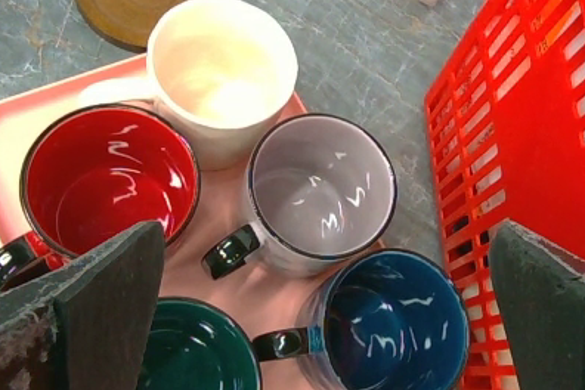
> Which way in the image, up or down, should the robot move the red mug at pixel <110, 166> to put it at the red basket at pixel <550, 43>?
Up.
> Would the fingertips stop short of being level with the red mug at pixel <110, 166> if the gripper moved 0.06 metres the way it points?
Yes.
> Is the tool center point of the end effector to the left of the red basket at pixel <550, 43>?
Yes.
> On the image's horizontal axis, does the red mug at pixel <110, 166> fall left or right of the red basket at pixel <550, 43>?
Left.
